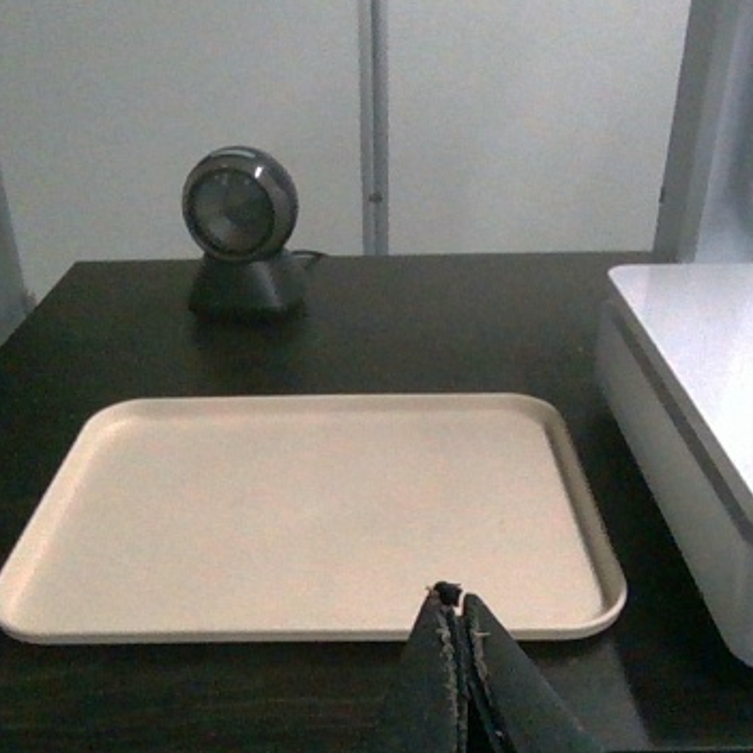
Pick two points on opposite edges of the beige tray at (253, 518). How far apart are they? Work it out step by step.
Real size ≈ 29.9 cm
Edge pixels: (30, 520), (596, 516)
Size in pixels = sqrt((596 - 30)^2 + (520 - 516)^2) = 566 px
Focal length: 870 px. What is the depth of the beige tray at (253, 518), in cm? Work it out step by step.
Distance = focal length * real size / size in pixels = 870 * 29.9 / 566 = 46.0 cm
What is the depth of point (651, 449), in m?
0.452
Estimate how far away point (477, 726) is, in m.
0.079
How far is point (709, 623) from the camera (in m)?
0.391
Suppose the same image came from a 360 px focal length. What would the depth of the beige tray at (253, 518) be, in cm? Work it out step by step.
Distance = focal length * real size / size in pixels = 360 * 29.9 / 566 = 19.0 cm
